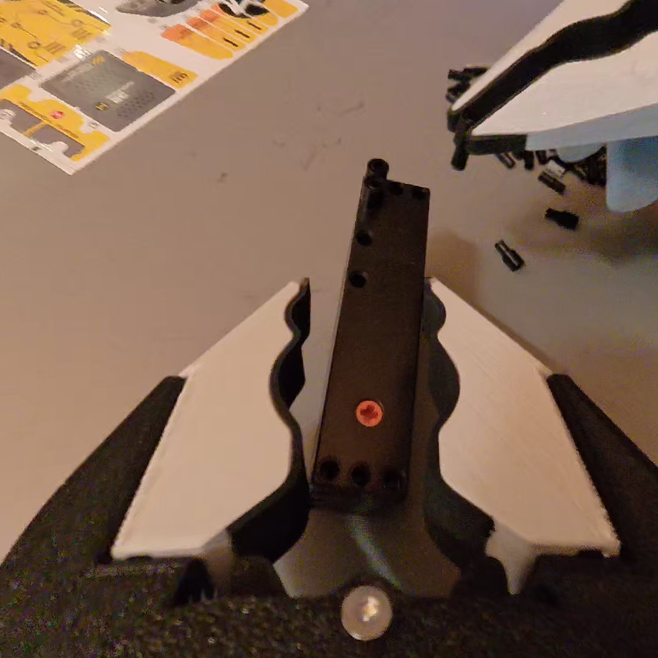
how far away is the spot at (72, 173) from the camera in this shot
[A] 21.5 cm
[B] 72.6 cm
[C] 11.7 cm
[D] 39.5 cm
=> [A]
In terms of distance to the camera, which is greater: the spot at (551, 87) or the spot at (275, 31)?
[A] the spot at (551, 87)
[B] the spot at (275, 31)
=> [B]
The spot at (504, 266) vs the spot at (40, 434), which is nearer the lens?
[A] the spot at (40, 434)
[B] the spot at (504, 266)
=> [A]
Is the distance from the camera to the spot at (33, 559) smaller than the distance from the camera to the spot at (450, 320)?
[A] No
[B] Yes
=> [B]
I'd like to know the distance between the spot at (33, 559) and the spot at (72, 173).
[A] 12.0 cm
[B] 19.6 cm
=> [B]
